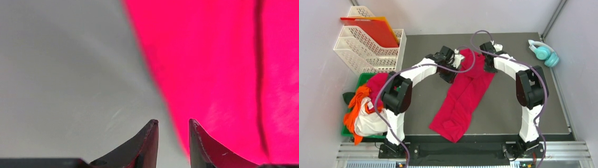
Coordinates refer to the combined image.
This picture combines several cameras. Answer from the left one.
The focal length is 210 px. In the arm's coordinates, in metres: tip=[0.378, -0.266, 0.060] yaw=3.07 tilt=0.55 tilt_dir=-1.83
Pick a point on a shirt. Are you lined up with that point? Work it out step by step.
Shirt: pixel (237, 50)
Spot straight below the gripper: (169, 108)
Error right in the image ≈ 0.056 m
Error up in the image ≈ 0.048 m
Image right, in the arm's axes = (cos(yaw), sin(yaw)) = (cos(3.07), sin(3.07)) = (-0.997, 0.072)
Image up, in the arm's axes = (-sin(yaw), cos(yaw)) = (-0.072, -0.997)
Move = error right × image right + error up × image up = 0.056 × (-0.997, 0.072) + 0.048 × (-0.072, -0.997) = (-0.059, -0.044) m
Goal = tip + move = (0.378, -0.266) + (-0.059, -0.044) = (0.319, -0.310) m
Length of the move = √((-0.059)² + (-0.044)²) = 0.074 m
Lined up (within 0.02 m)? 0.074 ≥ 0.02, so no
